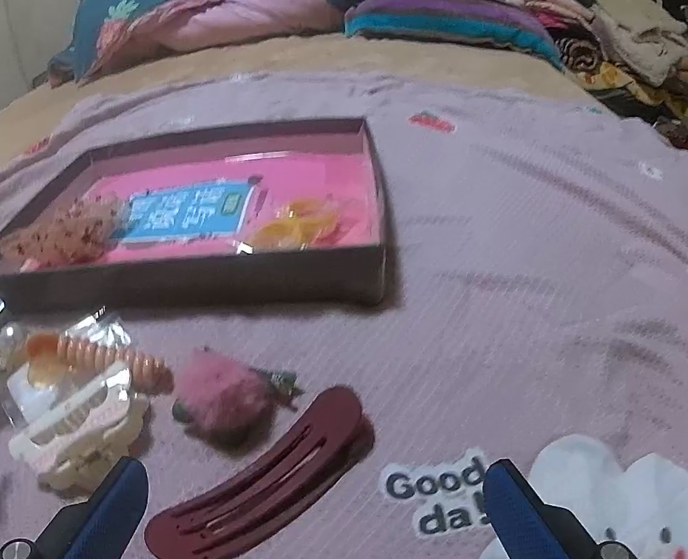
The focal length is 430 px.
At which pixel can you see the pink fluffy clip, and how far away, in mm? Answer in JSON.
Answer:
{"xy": [226, 401], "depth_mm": 167}

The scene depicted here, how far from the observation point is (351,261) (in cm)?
22.3

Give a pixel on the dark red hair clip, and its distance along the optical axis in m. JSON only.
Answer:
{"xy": [261, 498], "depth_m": 0.152}

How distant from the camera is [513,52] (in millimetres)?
1016

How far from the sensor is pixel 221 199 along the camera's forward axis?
0.335m

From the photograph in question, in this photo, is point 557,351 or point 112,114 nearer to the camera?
point 557,351

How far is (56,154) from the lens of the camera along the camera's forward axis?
50.1cm

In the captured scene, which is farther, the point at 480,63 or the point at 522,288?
the point at 480,63

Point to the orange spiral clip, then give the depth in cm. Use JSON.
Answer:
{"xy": [105, 360], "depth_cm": 18.9}

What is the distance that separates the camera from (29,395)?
0.184m

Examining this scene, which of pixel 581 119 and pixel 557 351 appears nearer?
pixel 557 351

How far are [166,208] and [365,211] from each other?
0.163m

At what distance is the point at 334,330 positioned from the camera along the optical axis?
0.732 ft

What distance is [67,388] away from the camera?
18.9 cm

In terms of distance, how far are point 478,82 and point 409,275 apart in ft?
1.986

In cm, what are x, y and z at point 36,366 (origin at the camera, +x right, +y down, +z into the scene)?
(-16.1, 3.9, 17.7)

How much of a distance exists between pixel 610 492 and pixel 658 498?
0.031m

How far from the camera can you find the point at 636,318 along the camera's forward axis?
22.0cm

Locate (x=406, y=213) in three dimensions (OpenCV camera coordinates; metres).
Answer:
(0.046, -0.050, 0.311)

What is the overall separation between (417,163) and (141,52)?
1.242 metres
